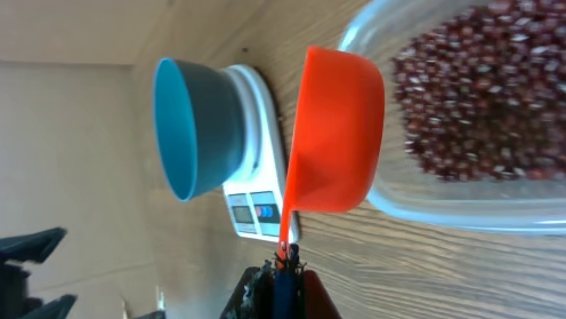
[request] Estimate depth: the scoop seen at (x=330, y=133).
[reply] 0.120m.
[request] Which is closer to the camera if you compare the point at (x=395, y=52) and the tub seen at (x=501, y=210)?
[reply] The tub seen at (x=501, y=210).
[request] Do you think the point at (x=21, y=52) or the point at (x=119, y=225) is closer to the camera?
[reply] The point at (x=21, y=52).
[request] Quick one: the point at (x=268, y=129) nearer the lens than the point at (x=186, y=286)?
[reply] Yes.
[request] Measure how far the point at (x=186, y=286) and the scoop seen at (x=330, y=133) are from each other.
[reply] 0.864m.
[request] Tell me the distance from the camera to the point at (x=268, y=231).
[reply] 0.448m.
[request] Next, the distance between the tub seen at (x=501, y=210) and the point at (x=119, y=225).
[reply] 1.142m.
